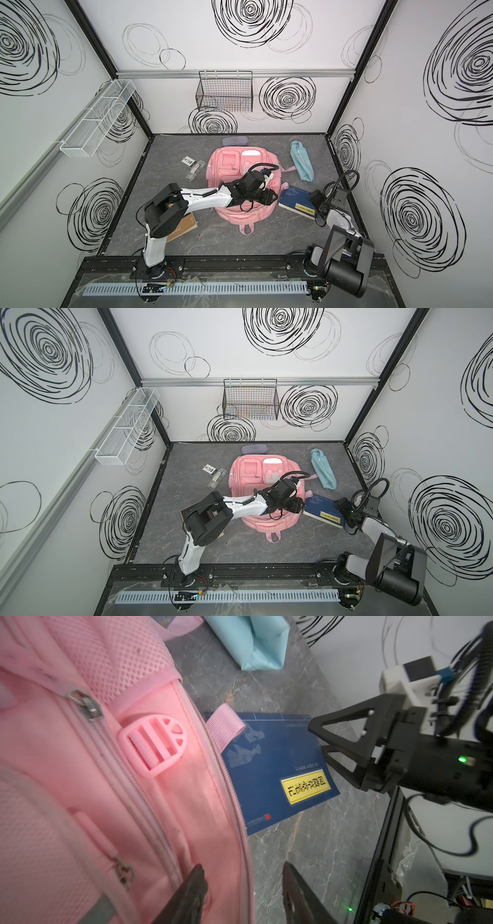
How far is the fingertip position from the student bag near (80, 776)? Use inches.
4.0 inches

